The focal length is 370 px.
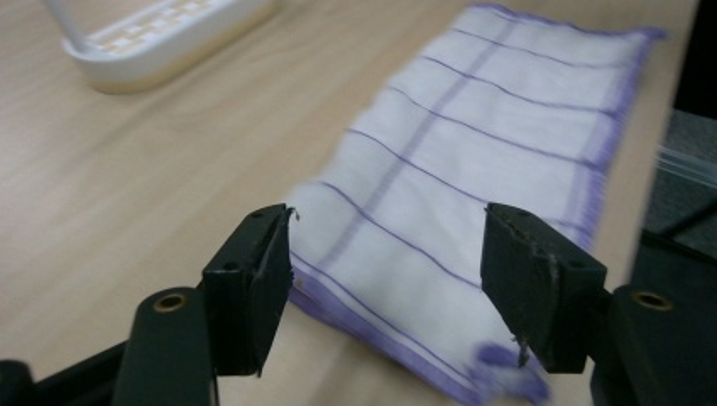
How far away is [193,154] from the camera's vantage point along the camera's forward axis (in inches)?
8.25

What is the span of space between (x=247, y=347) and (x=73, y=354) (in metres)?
0.12

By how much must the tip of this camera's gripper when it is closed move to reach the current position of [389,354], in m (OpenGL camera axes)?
(0.003, -0.052, -0.032)

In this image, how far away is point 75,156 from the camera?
8.16 inches

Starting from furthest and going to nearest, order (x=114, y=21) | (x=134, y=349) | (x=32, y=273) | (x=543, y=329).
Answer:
(x=114, y=21), (x=32, y=273), (x=543, y=329), (x=134, y=349)

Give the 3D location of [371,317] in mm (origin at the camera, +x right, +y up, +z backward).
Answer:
(5, -48, -156)

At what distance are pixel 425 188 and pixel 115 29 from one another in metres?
0.25

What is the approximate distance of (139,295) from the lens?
160 mm

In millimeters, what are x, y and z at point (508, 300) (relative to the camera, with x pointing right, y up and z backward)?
(37, -24, -90)

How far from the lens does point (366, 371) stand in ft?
0.47

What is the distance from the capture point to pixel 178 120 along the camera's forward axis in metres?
0.23

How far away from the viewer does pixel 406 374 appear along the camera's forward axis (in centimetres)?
14.3

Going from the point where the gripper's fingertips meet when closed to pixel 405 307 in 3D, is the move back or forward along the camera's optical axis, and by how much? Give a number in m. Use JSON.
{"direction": "forward", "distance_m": 0.046}

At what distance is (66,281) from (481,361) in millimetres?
182

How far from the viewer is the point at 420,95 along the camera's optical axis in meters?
0.24

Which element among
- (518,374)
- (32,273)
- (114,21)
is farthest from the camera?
(114,21)

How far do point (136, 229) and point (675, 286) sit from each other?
1.163 ft

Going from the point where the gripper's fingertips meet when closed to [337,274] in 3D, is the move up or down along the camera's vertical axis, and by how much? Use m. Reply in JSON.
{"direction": "down", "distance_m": 0.025}

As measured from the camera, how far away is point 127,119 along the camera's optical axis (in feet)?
0.74

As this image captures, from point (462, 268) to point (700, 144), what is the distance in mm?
1340

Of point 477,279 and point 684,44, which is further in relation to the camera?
point 684,44

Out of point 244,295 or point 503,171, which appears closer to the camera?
point 244,295

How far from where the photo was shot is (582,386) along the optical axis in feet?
0.46

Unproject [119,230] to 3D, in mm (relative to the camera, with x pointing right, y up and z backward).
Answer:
(-117, -13, -179)

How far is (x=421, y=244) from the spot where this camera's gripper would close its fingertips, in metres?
0.07

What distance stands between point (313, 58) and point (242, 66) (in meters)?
0.05

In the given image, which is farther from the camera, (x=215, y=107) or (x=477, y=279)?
(x=215, y=107)
